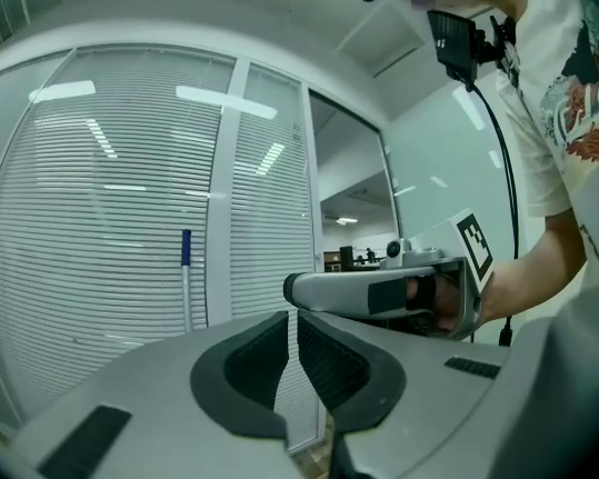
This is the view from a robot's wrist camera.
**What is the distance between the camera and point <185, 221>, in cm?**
That's 52.0 cm.

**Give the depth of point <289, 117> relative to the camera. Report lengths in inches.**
Point <289, 117> sits about 32.3 in away.

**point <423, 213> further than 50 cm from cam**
yes

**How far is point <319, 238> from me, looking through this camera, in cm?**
Roughly 81.3 cm.

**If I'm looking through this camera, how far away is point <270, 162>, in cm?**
It's 72.8 cm away.

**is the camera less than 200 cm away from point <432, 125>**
yes

